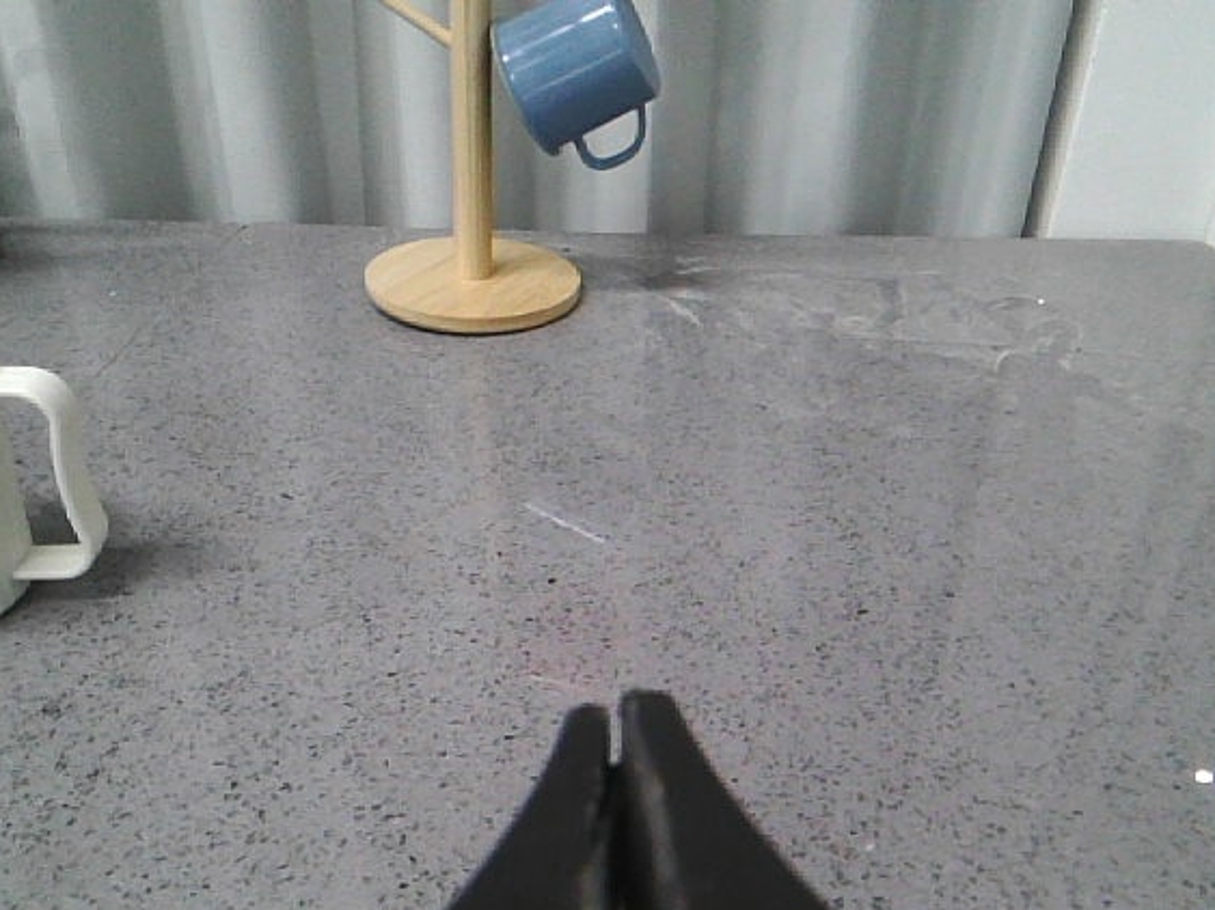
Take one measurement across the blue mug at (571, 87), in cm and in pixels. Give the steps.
Physical size ≈ 7.4 cm
Endpoints: (520, 109), (651, 53)
Apparent size = √((651 - 520)² + (109 - 53)²) = 142 px
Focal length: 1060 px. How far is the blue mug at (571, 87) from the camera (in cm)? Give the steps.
Distance from the camera = focal length × physical size / apparent size = 1060 × 7.4 / 142 = 55.2 cm
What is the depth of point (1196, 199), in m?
0.740
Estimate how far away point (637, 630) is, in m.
0.371
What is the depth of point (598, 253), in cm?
70.8
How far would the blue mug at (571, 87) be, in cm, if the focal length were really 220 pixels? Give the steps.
Distance from the camera = focal length × physical size / apparent size = 220 × 7.4 / 142 = 11.5 cm
